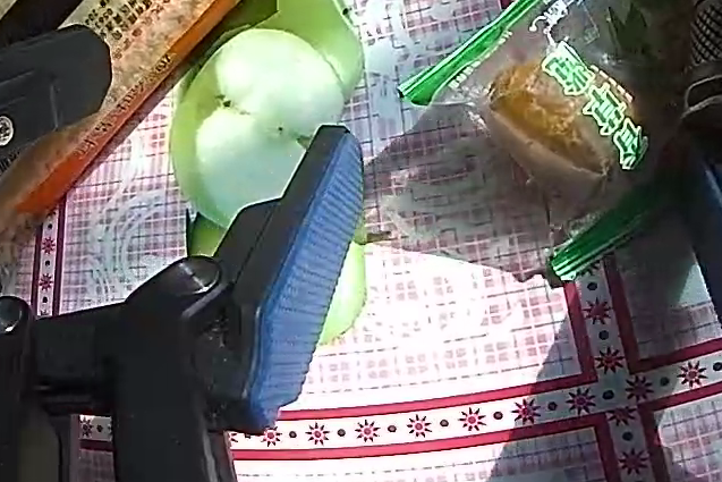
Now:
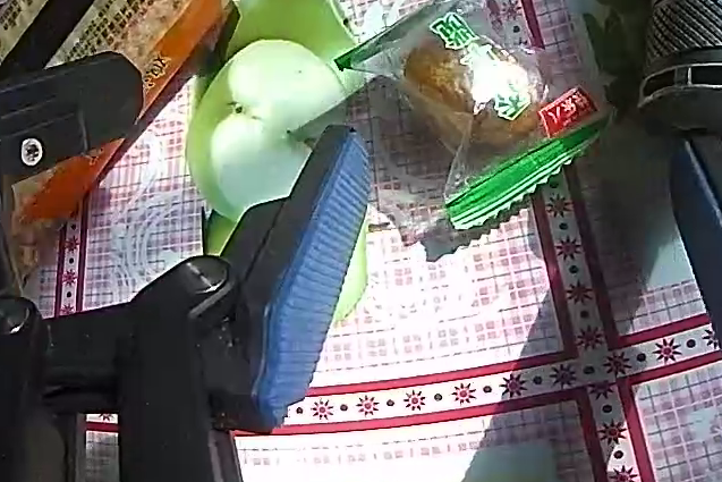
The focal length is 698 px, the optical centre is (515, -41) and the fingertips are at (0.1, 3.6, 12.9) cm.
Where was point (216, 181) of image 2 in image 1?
[202, 180]
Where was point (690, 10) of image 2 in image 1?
out of view
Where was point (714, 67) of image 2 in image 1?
out of view
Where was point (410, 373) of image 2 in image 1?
[414, 397]
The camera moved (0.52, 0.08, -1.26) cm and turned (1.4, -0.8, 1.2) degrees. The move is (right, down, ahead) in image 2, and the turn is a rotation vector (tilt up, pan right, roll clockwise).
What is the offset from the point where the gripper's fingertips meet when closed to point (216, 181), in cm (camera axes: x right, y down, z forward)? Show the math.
In image 1: (202, 180)
Lens distortion: large, but it has little effect on this depth
With the camera's turn undone = (202, 180) rotated by (-1.4, 0.8, -1.2) degrees = (216, 204)
Shift in y = 204 - 181 = 23 px
Pixels from centre = 204 - (-41) = 245 px
Depth = (focal length * move down - pixels from centre * move ahead) / shift = (698 * 0.08 - 245 * (-1.26)) / 23 = (55.84 - (-308.7)) / 23 = 364.54 / 23 = 15.8 cm
Right of the camera ~ -7.6 cm
Down from the camera ~ 5.6 cm
From the fingertips = (right, down, depth) - fingertips = (-7.6, 5.6, 15.8) - (0.1, 3.6, 12.9) = (-7.7, 2.0, 2.9) cm
Would the fingertips close on that exact spot? no
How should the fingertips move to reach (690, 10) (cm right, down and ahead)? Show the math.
In image 1: out of view, so can't triangulate
Depth ~ 12.4 cm
Right of the camera = (x - centre x) * depth / focal length = (690 - 515) * 12.4 / 698 = 3.1 cm
Down from the camera = (y - centre y) * depth / focal length = (10 - (-41)) * 12.4 / 698 = 0.9 cm
From the fingertips = (right, down, depth) - fingertips = (3.1, 0.9, 12.4) - (0.1, 3.6, 12.9) = (3.0, -2.7, -0.5) cm
Would the fingertips close on that exact spot? no
